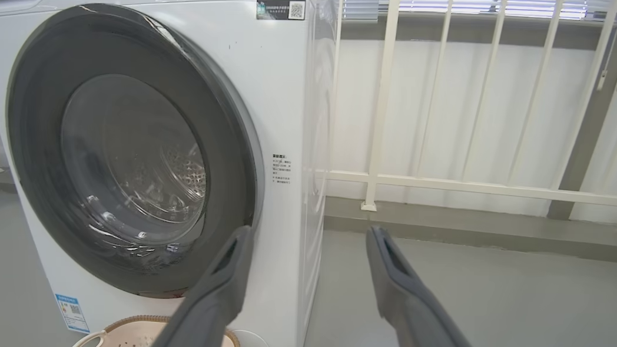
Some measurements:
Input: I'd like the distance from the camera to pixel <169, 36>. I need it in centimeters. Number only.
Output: 36.7
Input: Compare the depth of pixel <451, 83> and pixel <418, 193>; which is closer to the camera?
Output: pixel <451, 83>
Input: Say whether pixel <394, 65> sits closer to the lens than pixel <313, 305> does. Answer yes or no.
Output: no
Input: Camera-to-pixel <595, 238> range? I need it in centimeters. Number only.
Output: 110.4
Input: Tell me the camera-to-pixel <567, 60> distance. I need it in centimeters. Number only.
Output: 110.3
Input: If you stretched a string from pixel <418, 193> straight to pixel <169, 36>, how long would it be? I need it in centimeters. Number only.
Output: 124.2
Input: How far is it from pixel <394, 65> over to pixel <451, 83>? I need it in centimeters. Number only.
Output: 23.3
